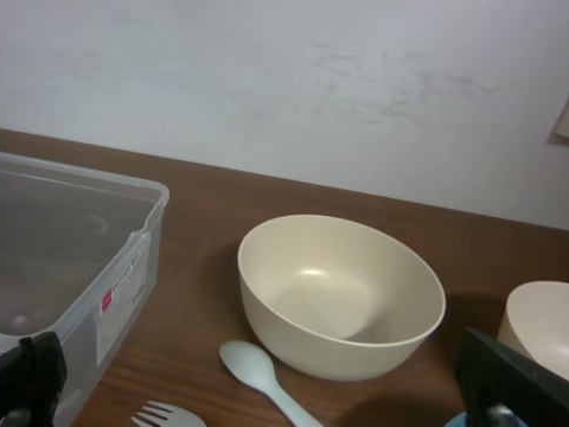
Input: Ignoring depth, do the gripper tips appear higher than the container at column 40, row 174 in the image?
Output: No.
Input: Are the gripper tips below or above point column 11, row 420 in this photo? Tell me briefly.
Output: In the photo, the gripper tips are above point column 11, row 420.
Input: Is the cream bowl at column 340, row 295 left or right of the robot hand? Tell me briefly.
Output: The cream bowl is positioned to the gripper's right.
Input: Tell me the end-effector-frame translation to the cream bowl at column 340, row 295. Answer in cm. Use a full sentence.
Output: Go 8.8 cm to the right, 16.2 cm down and 24.1 cm forward.
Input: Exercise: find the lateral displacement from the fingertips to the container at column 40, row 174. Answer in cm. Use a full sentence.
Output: To be in line with the container, the fingertips should slide 18.8 cm to the left.
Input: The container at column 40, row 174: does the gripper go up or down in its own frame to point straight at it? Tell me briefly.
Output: Move the gripper down.
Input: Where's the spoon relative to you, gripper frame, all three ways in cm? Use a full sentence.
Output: To land the fingertips on the spoon, translate the gripper 0.7 cm to the right, 15.5 cm down and 14.0 cm forward.
